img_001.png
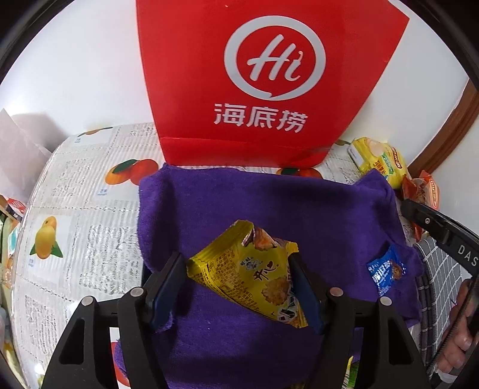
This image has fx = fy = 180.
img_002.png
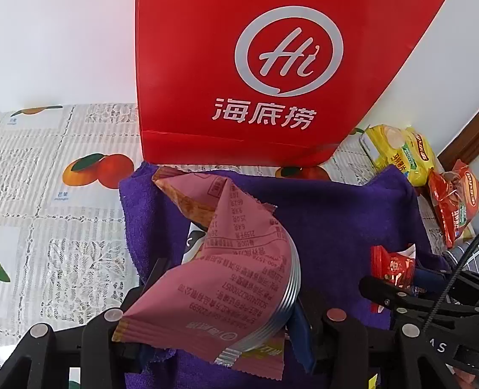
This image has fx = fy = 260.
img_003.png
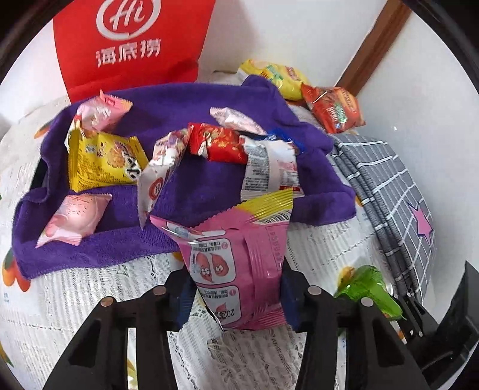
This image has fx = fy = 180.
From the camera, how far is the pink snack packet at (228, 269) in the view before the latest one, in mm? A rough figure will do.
about 77 mm
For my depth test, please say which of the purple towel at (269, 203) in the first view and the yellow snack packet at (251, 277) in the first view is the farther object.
the purple towel
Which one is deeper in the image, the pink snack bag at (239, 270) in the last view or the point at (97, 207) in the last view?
the point at (97, 207) in the last view
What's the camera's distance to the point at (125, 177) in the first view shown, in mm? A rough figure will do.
about 218 mm
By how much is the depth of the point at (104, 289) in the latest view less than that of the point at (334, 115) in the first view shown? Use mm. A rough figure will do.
50 mm
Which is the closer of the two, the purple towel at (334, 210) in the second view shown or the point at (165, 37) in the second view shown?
the point at (165, 37) in the second view shown
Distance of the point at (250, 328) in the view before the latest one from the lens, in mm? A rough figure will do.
about 78 mm
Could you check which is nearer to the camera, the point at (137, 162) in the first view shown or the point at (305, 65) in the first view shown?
the point at (305, 65) in the first view shown
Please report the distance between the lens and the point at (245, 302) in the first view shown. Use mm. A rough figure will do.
about 98 mm
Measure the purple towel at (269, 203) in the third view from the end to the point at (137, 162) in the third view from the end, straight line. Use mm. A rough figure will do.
about 195 mm
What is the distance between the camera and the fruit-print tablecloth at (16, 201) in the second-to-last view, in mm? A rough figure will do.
about 203 mm
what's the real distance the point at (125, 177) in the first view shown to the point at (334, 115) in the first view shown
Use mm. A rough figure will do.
about 273 mm
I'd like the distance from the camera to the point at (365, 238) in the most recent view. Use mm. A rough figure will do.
about 201 mm
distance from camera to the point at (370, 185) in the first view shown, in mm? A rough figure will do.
about 228 mm
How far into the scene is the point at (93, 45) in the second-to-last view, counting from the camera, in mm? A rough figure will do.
about 238 mm
